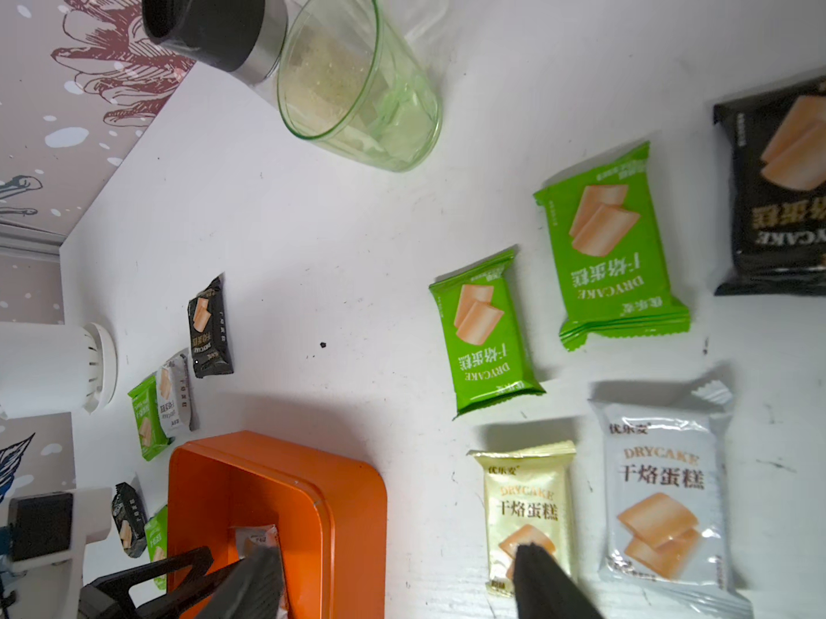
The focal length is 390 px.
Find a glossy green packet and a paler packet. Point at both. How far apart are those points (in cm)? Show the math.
Glossy green packet: pixel (602, 222), depth ≈ 18.3 cm
Paler packet: pixel (664, 444), depth ≈ 16.7 cm
Difference across the image ≈ 9.5 cm
Depth difference = 18.3 − 16.7 = 1.6 cm
Total distance = √(difference across the image² + depth difference²) = √(9.5² + 1.6²) = 9.6 cm
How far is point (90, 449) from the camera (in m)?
0.58
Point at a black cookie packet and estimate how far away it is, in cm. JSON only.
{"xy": [818, 229], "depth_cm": 14.1}
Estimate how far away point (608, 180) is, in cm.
18.2
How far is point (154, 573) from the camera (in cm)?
28.3
